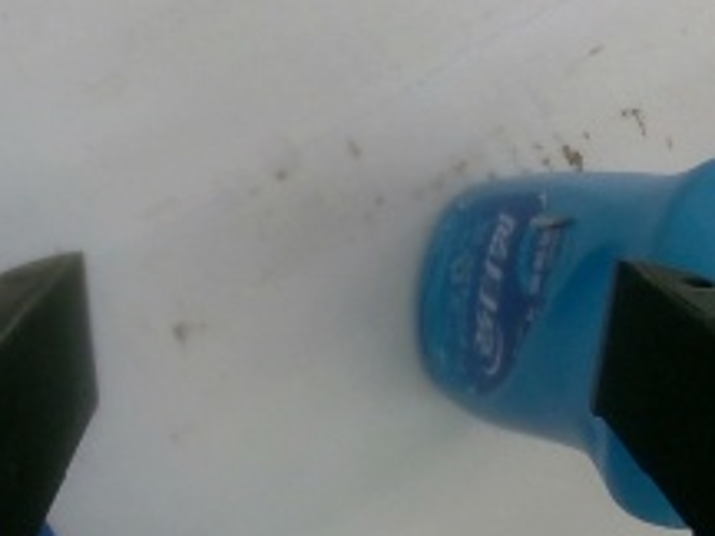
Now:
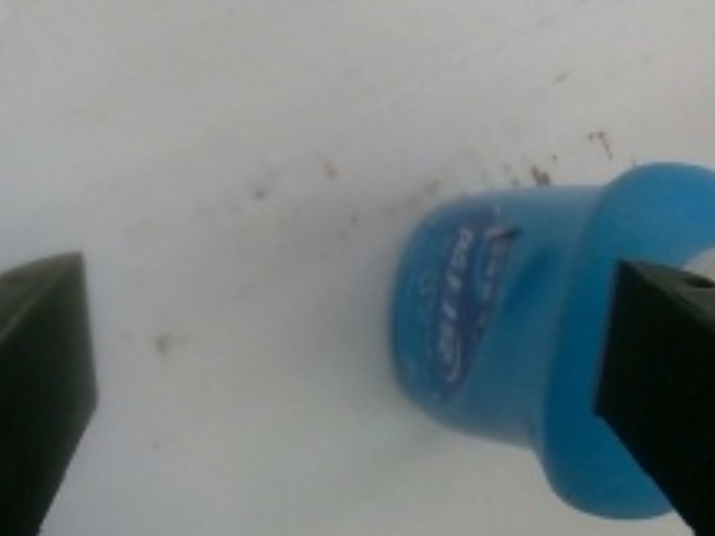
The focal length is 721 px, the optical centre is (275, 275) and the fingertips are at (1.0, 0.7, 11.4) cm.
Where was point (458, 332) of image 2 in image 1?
[499, 325]
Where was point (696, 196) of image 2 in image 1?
out of view
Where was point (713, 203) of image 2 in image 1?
out of view
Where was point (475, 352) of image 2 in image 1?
[520, 347]
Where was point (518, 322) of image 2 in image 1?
[573, 320]
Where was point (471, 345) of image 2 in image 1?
[516, 340]
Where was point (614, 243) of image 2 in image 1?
[693, 241]
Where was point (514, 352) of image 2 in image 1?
[569, 351]
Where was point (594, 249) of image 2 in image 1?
[669, 248]
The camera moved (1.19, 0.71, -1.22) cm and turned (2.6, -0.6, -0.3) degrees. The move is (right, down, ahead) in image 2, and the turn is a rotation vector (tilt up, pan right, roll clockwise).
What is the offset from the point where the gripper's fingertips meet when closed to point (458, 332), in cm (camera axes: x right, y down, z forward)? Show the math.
In image 1: (499, 325)
Lens distortion: small
With the camera's turn undone = (499, 325) rotated by (-2.6, 0.6, 0.3) degrees = (508, 359)
Parallax in x = 508 − 458 = 50 px
Pixels from centre = 508 − 275 = 233 px
Depth = (focal length × move right − pixels from centre × move ahead) / parallax = (721 × 1.19 − 233 × (-1.22)) / 50 = (857.99 − (-284.26)) / 50 = 1142.25 / 50 = 22.8 cm
Right of the camera = (x − centre x) × depth / focal length = (458 − 275) × 22.8 / 721 = 5.8 cm
Down from the camera = (y − centre y) × depth / focal length = (332 − 275) × 22.8 / 721 = 1.8 cm
Offset = (right, down, depth) − fingertips = (5.8, 1.8, 22.8) − (1.0, 0.7, 11.4) = (4.8, 1.1, 11.4) cm
Between the fingers? no
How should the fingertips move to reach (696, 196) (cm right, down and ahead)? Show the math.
In image 1: out of view, so can't triangulate
Depth by eye ≈ 15.2 cm
Right of the camera = (x − centre x) × depth / focal length = (696 − 275) × 15.2 / 721 = 8.9 cm
Down from the camera = (y − centre y) × depth / focal length = (196 − 275) × 15.2 / 721 = -1.7 cm
Offset = (right, down, depth) − fingertips = (8.9, -1.7, 15.2) − (1.0, 0.7, 11.4) = (7.9, -2.4, 3.8) cm
Between the fingers? no
